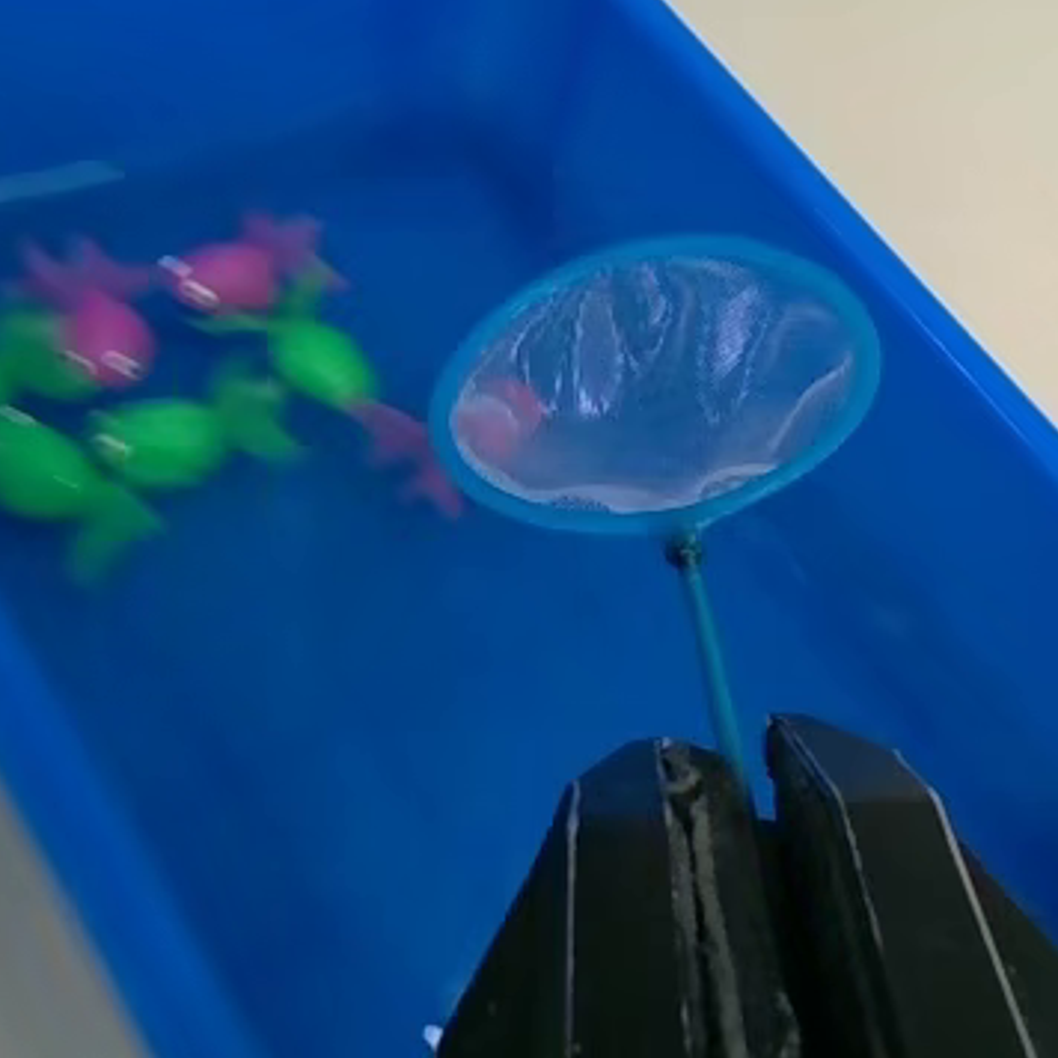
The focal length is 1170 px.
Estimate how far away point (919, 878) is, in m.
0.07
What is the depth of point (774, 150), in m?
0.25
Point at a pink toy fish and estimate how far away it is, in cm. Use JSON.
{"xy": [108, 343], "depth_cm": 23.5}
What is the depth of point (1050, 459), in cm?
23.0
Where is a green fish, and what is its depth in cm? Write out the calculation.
Pixel: (31, 468)
Edge pixels: (25, 519), (84, 456)
Size in pixels = sqrt((84 - 25)^2 + (519 - 456)^2) = 86 px
Physical size ≈ 1.6 cm
Distance from the camera = focal length * physical size / size in pixels = 1170 * 1.6 / 86 = 21.8 cm
